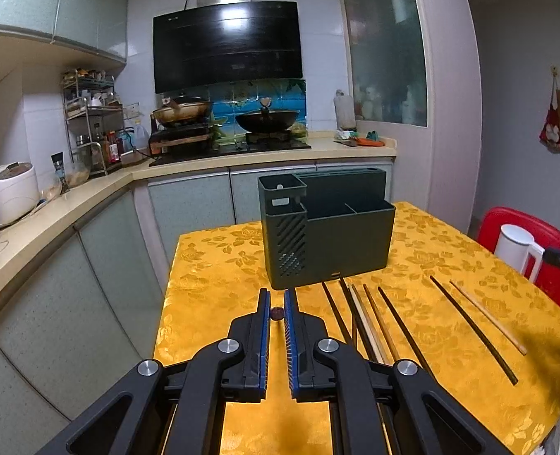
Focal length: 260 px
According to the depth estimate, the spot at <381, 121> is one hundred fourteen centimetres from the camera.
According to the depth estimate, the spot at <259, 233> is fifty-eight centimetres from the camera.
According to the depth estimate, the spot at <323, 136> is one hundred fifty-two centimetres from the camera.
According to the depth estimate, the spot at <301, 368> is seven centimetres from the camera.
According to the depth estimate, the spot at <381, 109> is one hundred thirteen centimetres from the camera.
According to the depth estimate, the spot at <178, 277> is forty-three centimetres from the camera.
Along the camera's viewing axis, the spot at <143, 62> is one hundred seventeen centimetres out.
